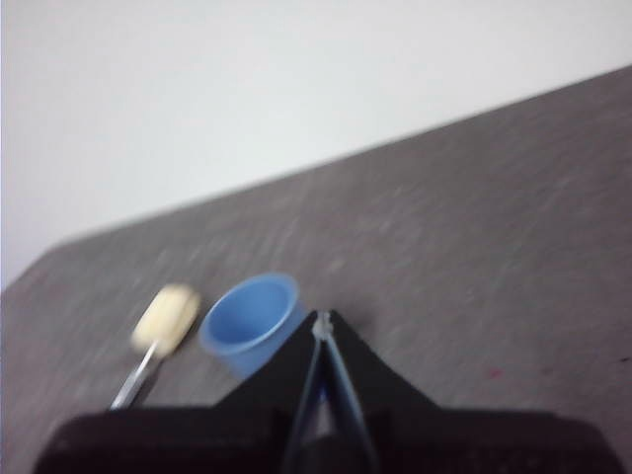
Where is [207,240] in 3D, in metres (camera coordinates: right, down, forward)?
(-0.193, 0.008, 0.742)

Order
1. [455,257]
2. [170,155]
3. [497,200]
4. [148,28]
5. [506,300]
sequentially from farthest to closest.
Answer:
1. [170,155]
2. [148,28]
3. [497,200]
4. [455,257]
5. [506,300]

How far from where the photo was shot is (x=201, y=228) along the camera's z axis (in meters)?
0.793

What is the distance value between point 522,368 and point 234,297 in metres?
0.238

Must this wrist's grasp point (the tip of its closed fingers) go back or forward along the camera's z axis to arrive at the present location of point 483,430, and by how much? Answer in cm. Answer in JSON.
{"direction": "back", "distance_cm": 7.8}

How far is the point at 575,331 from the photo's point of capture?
349 mm

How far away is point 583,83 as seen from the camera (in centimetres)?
66.7

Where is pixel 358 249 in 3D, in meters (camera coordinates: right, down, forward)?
(0.044, 0.017, 0.554)

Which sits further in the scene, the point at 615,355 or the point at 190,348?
the point at 190,348

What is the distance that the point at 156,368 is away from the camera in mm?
518

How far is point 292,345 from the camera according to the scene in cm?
10.5

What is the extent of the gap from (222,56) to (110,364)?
19.75 inches

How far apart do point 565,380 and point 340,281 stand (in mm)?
253

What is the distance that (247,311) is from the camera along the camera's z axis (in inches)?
15.39

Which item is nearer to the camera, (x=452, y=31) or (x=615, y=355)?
(x=615, y=355)

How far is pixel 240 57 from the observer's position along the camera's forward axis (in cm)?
73.5

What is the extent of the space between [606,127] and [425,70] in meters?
0.276

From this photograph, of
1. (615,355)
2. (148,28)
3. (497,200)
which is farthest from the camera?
(148,28)

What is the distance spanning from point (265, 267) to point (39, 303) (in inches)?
18.81

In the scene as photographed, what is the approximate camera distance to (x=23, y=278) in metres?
0.939

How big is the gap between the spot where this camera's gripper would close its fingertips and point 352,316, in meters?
0.333

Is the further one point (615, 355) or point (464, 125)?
point (464, 125)

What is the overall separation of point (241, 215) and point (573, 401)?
0.580 metres

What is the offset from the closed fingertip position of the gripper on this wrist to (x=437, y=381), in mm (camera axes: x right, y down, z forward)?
(92, 92, 227)

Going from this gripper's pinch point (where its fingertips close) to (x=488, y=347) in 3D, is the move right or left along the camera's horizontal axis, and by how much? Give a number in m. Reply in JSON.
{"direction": "right", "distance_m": 0.135}

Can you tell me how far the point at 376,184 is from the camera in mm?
671

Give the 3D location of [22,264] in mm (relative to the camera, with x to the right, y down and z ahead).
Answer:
(-734, 70, 1088)
